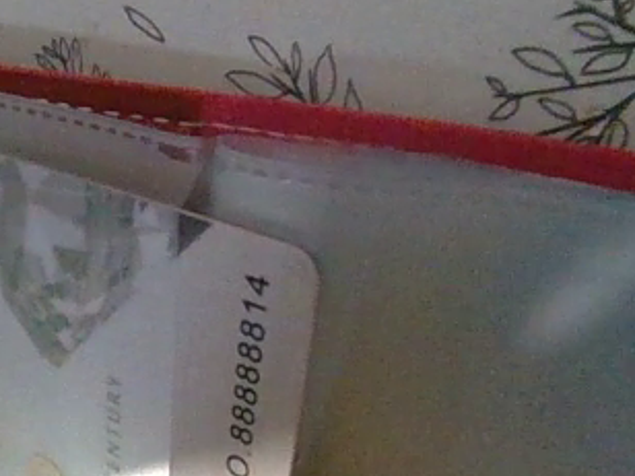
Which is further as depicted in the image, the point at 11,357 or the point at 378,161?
the point at 11,357

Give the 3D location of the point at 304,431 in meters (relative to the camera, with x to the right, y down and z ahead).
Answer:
(-0.001, 0.020, 0.081)

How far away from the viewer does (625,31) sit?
6.8 centimetres

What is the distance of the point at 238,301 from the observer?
78mm

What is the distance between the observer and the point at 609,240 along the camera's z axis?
0.218ft

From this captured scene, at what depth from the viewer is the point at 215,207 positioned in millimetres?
79

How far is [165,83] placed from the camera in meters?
0.086

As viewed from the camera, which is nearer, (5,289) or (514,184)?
(514,184)

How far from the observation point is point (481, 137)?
7.1cm

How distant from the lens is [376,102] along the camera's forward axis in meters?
0.078

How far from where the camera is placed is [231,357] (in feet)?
0.259

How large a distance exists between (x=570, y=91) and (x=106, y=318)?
0.167 feet

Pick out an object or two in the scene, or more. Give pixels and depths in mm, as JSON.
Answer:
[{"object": "half-pocketed card", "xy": [242, 402], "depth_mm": 79}]

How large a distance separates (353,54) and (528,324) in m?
0.029

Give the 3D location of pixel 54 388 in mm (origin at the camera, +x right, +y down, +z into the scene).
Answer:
(-32, 18, 93)
